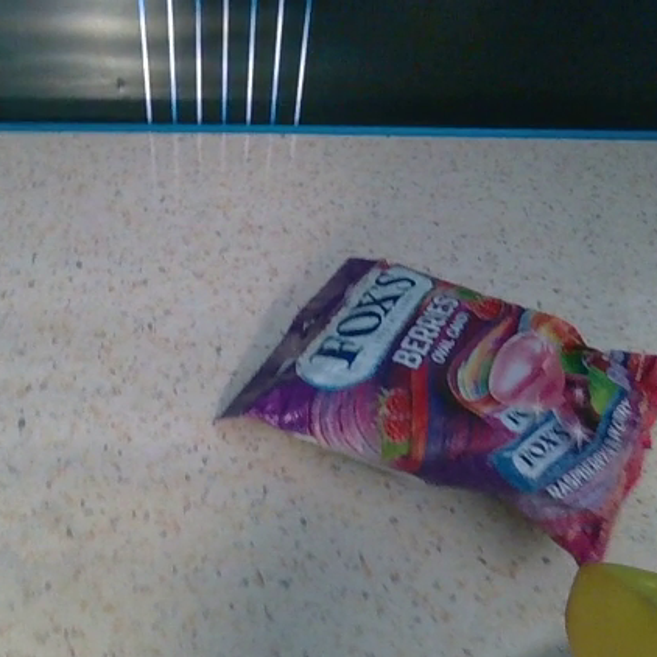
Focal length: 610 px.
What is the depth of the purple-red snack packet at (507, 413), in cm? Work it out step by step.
Actual size: about 16.0 cm
Endpoints: (291, 325), (641, 468)
Size in the image = sqrt((641 - 291)^2 + (468 - 325)^2) = 378 px
Distance from the camera = focal length * actual size / size in the image = 610 * 16.0 / 378 = 25.8 cm
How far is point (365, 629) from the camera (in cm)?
21.3
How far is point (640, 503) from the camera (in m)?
0.25
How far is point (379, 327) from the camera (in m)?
0.26
